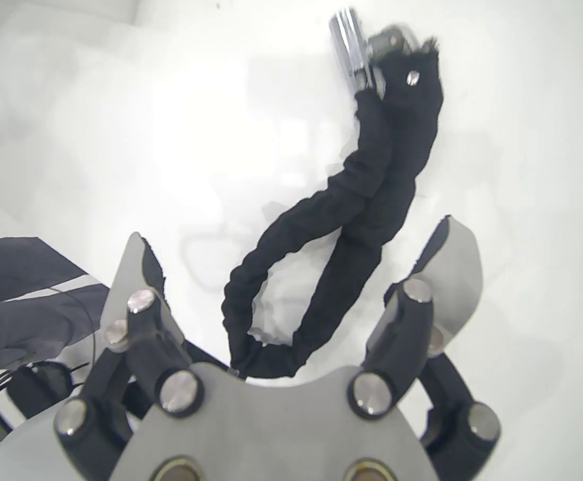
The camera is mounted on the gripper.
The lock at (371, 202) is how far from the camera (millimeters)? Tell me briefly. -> In camera coordinates, the lock at (371, 202) has a depth of 163 millimeters.
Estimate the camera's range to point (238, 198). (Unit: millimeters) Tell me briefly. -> The distance between the lens and point (238, 198) is 207 millimeters.
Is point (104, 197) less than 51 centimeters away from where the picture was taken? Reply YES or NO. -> YES
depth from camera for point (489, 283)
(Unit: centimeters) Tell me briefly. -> Point (489, 283) has a depth from the camera of 18.9 centimeters.
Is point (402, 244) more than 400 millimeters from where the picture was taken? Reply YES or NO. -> NO
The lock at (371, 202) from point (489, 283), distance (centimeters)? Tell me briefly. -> The lock at (371, 202) and point (489, 283) are 11.2 centimeters apart.
